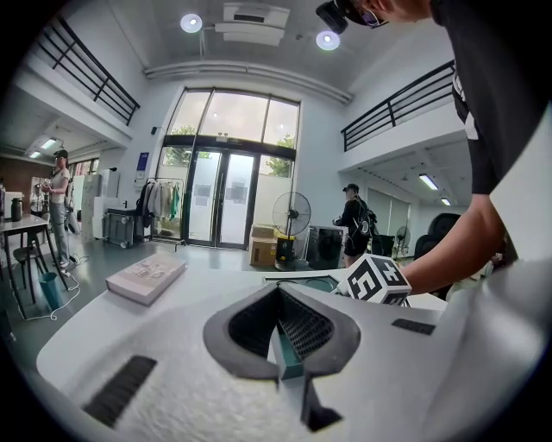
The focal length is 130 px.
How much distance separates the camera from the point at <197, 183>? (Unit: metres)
About 2.887 m from the camera.
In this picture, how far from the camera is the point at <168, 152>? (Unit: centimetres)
Estimated at 261.9 cm.
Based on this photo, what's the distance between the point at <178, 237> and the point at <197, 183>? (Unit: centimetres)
Around 149.6 cm.
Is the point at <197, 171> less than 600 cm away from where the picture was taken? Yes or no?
yes
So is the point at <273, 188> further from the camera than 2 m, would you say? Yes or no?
yes
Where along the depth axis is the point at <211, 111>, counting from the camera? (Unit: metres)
The depth is 2.783 m.
